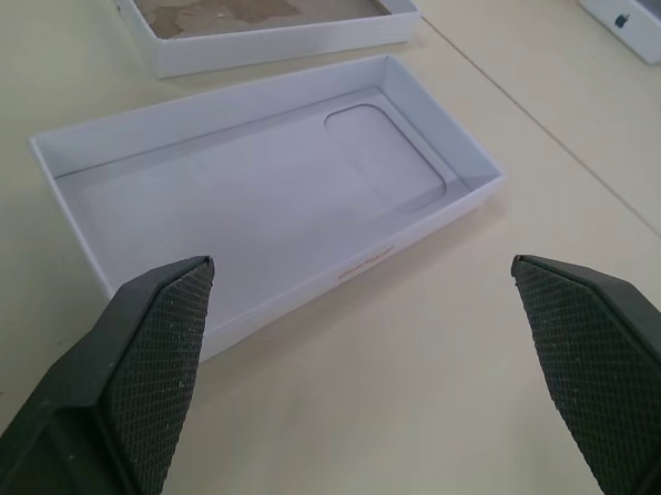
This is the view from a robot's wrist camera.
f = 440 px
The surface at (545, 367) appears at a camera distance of 9.0 cm.
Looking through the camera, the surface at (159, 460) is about 7.0 cm away.
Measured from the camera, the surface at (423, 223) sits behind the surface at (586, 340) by 12.2 cm.
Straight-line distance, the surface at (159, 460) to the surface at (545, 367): 7.5 cm.
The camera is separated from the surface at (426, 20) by 33.5 cm.
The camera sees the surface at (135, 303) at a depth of 7.1 cm.
